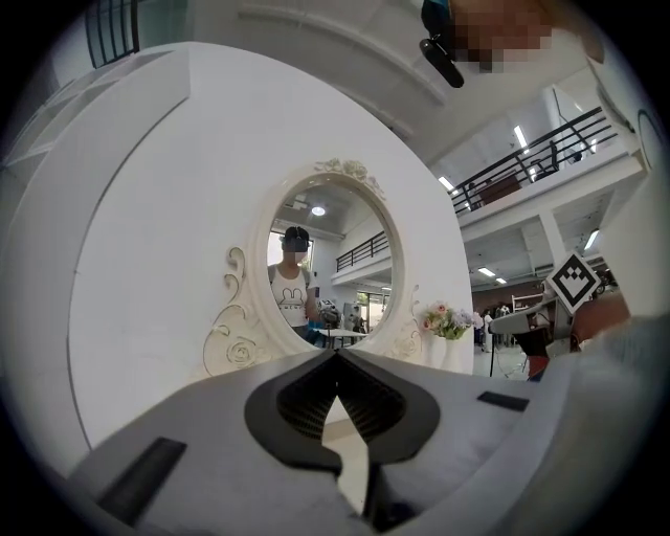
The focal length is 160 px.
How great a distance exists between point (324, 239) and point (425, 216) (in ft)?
2.029

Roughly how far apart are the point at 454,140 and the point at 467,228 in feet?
8.362

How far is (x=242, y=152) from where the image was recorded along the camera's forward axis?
1.333 feet

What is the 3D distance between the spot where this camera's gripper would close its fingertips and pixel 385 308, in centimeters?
46.0

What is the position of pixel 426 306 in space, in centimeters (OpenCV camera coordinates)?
(37.3, 15.7, 58.5)

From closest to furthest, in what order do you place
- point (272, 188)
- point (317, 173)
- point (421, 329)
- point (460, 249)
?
point (272, 188), point (317, 173), point (421, 329), point (460, 249)

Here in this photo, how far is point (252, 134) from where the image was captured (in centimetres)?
43.7

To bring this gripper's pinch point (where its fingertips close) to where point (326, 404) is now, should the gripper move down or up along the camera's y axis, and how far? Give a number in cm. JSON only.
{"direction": "down", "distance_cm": 4.0}

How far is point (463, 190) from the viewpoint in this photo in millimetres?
2694

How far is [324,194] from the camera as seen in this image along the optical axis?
0.531 meters

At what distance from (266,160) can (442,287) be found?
0.912 meters

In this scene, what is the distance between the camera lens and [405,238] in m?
0.599

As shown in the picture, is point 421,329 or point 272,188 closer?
point 272,188

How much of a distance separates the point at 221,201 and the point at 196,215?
76 mm

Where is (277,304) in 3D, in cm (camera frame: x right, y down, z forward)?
(-13.7, 8.6, 35.8)

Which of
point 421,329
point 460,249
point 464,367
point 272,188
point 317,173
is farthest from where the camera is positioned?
point 460,249

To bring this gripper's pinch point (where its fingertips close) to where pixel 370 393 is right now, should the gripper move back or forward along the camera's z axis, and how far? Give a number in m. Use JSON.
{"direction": "back", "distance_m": 0.041}

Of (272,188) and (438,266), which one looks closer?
(272,188)

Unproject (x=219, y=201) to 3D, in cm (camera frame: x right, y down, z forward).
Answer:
(-31.1, -17.9, 34.8)

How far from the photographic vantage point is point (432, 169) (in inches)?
156.58

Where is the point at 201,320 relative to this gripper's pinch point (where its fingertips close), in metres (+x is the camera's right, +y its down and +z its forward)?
(-0.295, 0.060, 0.158)

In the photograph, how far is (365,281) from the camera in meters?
0.538

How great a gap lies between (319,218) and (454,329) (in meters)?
0.626

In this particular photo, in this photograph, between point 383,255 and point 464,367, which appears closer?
point 383,255

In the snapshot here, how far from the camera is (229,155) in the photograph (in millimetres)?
388

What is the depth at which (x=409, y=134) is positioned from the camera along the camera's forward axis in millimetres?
3651

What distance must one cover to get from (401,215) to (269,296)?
0.604m
